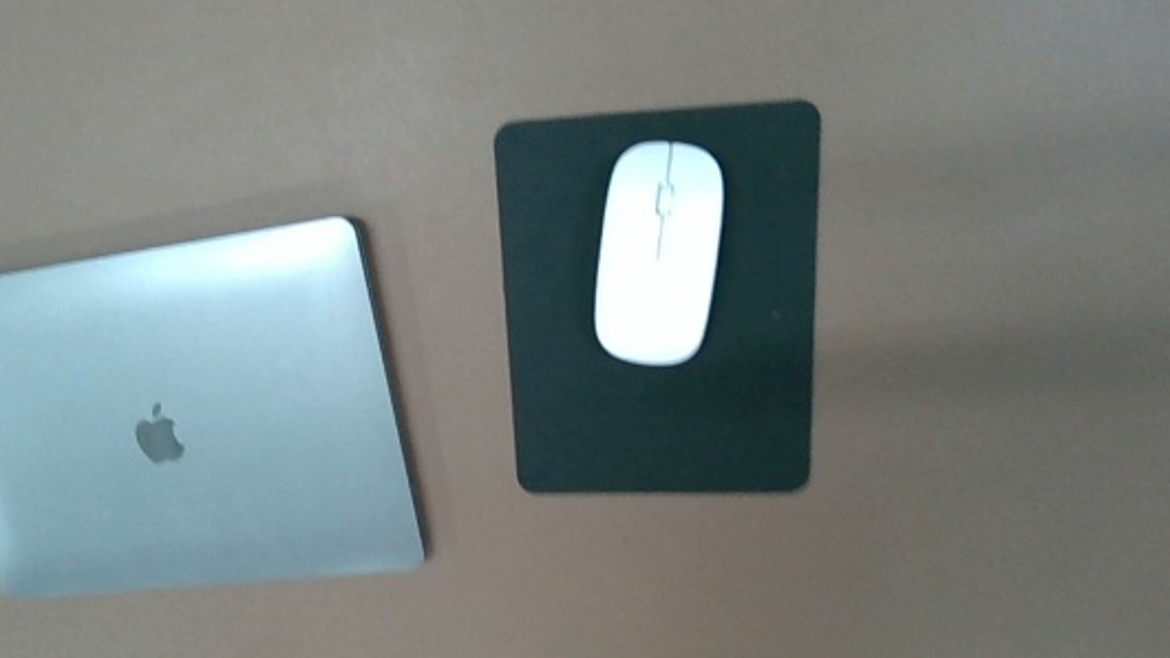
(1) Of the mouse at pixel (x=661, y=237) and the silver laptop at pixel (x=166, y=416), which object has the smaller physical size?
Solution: The mouse
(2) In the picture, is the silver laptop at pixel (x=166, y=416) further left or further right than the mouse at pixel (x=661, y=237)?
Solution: Left
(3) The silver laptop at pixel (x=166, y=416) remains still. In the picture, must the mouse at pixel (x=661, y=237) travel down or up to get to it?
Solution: Down
